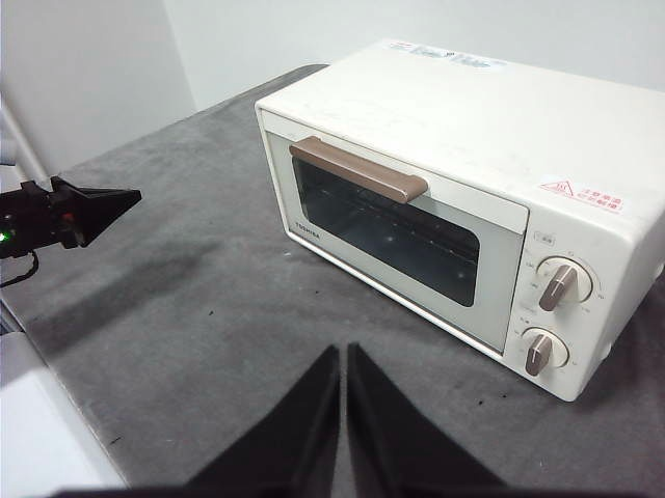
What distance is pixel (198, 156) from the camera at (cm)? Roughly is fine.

Roughly 82 cm.

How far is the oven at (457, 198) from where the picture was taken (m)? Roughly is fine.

About 0.35 m from the camera.

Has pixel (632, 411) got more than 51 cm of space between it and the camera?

No

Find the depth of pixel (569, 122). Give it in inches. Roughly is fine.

Around 15 in.

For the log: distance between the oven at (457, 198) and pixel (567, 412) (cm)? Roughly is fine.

It comes to 22 cm.

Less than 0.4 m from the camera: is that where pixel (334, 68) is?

No

